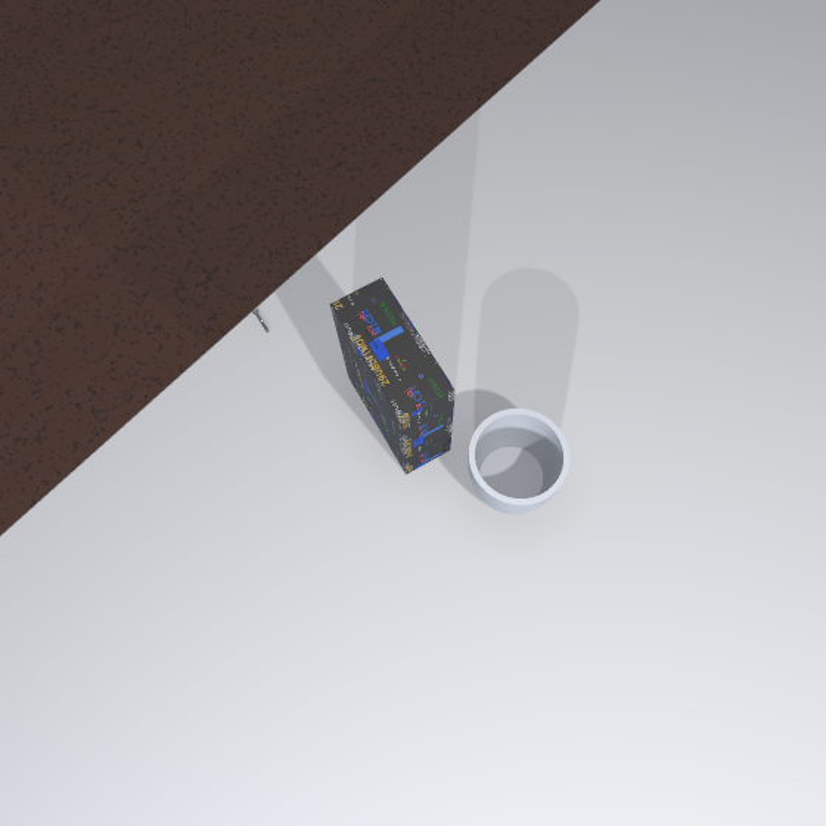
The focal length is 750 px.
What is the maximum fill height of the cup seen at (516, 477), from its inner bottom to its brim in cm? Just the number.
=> 6
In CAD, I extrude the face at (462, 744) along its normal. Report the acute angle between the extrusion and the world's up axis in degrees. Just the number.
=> 0
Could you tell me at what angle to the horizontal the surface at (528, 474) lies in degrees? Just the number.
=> 0
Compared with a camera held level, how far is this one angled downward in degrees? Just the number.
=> 69
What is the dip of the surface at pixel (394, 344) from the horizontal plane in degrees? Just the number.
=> 0
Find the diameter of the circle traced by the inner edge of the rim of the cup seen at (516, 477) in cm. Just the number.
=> 6
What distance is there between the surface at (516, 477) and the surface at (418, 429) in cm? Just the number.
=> 12
